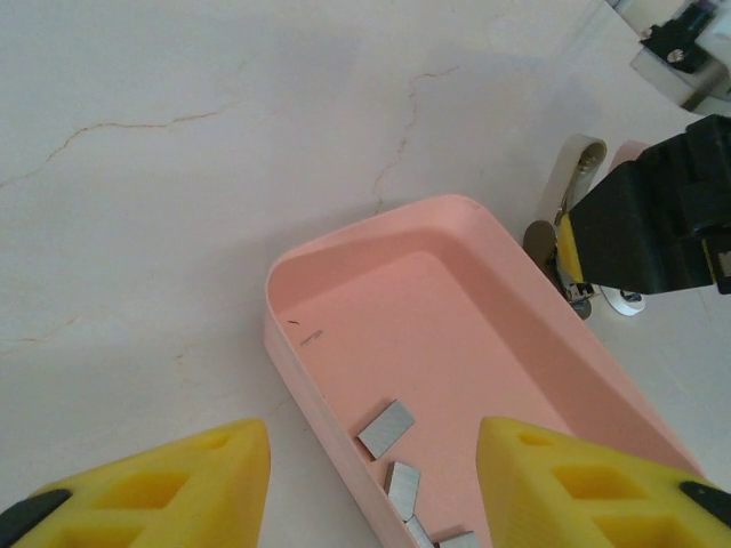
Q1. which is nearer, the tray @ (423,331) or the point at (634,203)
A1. the point at (634,203)

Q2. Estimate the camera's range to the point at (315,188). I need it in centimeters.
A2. 25.5 cm

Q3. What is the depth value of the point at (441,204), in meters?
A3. 0.232 m

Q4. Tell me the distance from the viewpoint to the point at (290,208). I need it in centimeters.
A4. 24.1 cm

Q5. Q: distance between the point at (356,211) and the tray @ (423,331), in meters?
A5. 0.079 m

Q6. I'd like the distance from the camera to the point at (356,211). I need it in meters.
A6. 0.258 m

